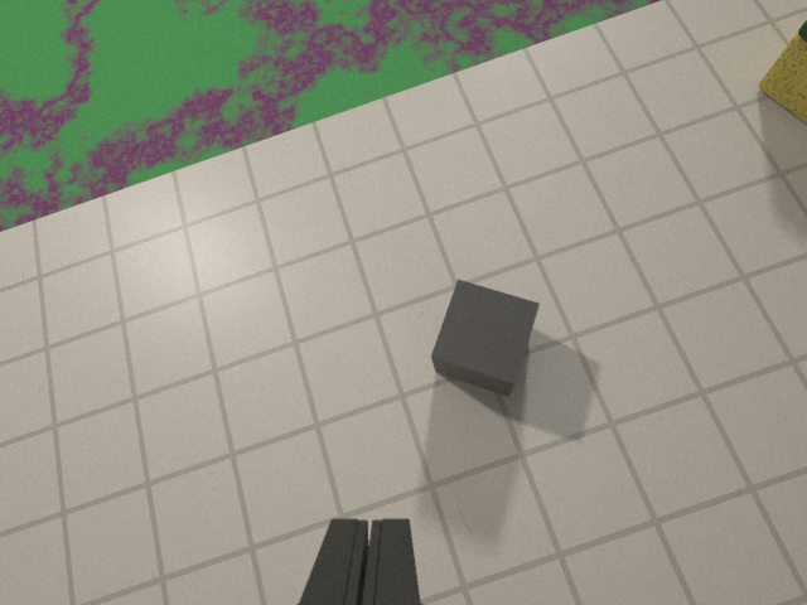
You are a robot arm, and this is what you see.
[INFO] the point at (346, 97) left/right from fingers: 24 mm to the left
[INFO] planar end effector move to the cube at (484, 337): 35 mm to the right, then 28 mm up
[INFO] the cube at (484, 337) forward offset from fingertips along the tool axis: 81 mm
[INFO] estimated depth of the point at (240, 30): 290 mm
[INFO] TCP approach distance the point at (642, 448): 85 mm
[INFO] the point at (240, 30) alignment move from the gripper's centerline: 84 mm to the left, then 164 mm up
